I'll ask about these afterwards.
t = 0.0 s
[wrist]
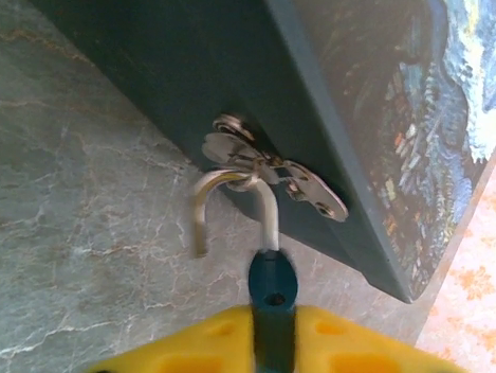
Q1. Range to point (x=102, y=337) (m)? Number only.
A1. 0.141

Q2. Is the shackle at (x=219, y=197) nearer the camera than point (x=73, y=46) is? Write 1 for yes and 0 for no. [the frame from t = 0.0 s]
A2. 0

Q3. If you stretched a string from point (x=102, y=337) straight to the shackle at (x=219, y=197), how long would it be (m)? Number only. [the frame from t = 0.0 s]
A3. 0.062

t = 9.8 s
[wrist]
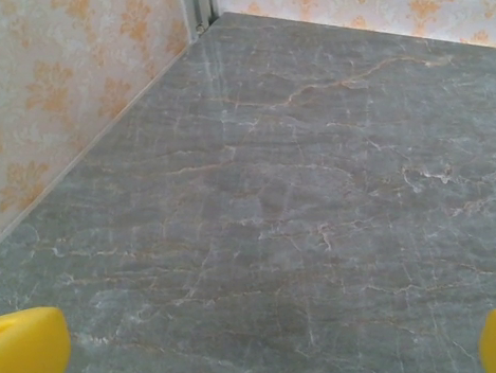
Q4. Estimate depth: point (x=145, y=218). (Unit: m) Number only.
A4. 0.322

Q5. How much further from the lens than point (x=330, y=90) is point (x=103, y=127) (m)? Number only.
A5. 0.069

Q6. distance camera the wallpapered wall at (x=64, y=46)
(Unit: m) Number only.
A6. 0.401

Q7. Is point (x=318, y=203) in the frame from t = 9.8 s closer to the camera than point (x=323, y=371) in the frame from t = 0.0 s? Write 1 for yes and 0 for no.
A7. 0

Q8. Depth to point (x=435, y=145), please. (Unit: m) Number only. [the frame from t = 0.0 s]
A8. 0.100

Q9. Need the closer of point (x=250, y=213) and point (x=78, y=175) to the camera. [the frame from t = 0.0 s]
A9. point (x=78, y=175)

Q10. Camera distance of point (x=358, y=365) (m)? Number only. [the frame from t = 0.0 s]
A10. 0.071

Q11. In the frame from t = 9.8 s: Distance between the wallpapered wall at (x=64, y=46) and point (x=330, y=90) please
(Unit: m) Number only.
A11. 0.261

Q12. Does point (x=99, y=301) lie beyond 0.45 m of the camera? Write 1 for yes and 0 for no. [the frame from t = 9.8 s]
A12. 0

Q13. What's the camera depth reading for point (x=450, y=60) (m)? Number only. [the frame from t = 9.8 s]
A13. 0.426

